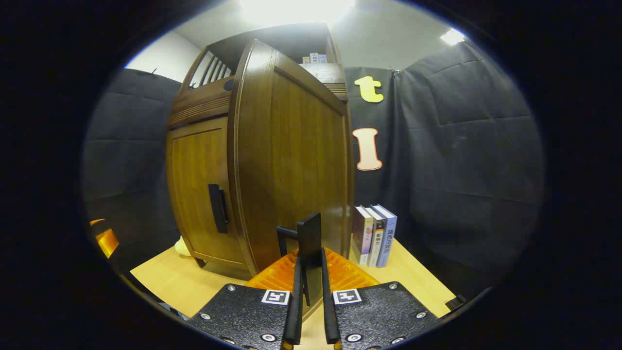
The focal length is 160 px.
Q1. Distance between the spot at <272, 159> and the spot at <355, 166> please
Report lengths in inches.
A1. Taking depth into account, the spot at <272, 159> and the spot at <355, 166> are 39.2 inches apart.

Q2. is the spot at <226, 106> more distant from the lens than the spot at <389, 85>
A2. no

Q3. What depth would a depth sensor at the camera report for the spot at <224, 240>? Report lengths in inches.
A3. The camera is separated from the spot at <224, 240> by 14.3 inches.

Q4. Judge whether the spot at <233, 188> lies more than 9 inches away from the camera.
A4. no

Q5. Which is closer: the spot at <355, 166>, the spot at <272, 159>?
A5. The nearer to the camera, of the spot at <355, 166> and the spot at <272, 159>, is the spot at <272, 159>.

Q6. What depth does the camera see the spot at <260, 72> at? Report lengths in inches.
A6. The camera sees the spot at <260, 72> at a depth of 4.7 inches.

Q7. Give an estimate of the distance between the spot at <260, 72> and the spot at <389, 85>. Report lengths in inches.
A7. The estimated distance from the spot at <389, 85> to the spot at <260, 72> is 50.5 inches.

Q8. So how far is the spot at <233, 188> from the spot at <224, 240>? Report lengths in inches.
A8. distance from the spot at <233, 188> to the spot at <224, 240> is roughly 14.0 inches

